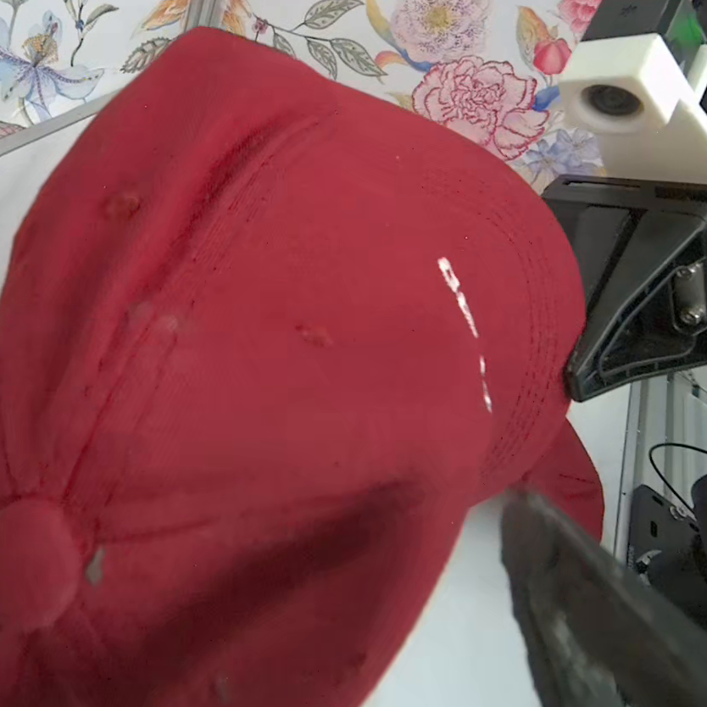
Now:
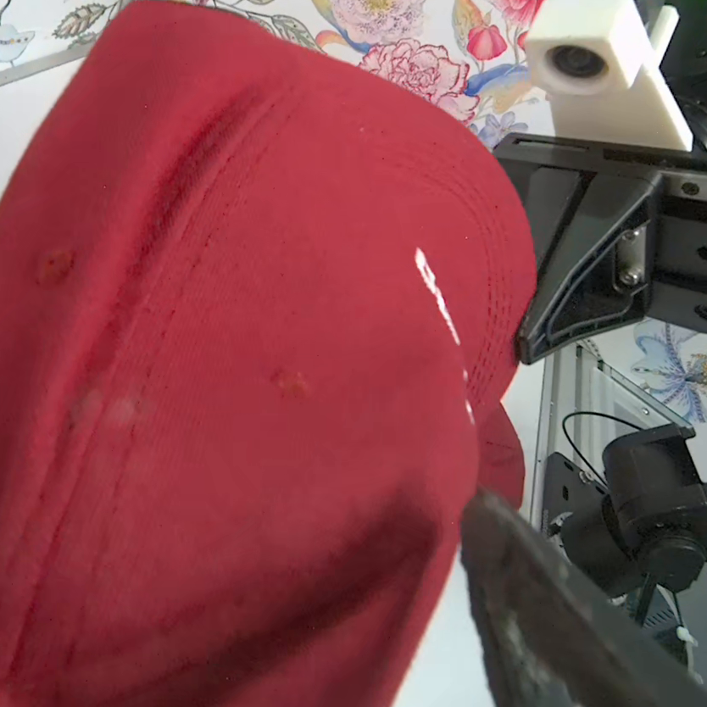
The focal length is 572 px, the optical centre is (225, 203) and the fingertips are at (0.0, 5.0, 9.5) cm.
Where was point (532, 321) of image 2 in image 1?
[581, 357]
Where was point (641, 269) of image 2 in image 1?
[703, 309]
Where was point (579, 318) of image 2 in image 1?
[636, 357]
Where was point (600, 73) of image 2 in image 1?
[636, 111]
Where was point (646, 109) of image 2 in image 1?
[693, 147]
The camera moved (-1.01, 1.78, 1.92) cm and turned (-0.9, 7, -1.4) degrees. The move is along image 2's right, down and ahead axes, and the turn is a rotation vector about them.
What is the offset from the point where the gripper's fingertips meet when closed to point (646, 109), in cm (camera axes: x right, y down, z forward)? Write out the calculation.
Match in image 1: (693, 147)
Lens distortion: small
Without the rotation = (693, 147) rotated by (0.9, -7, 1.4) degrees = (588, 153)
Shift in x = 588 - 646 = -58 px
Pixels from centre = 588 - 225 = 363 px
Depth = (focal length × move right - pixels from centre × move ahead) / shift = (572 × (-1.01) - 363 × 1.92) / (-58) = (-577.72 - 696.96) / (-58) = -1274.68 / (-58) = 22.0 cm
Right of the camera ≈ 16.2 cm
Down from the camera ≈ -3.4 cm
Offset = (right, down, depth) - fingertips = (16.2, -3.4, 22.0) - (0.0, 5.0, 9.5) = (16.2, -8.4, 12.5) cm
Is that point where the fingertips would close? no
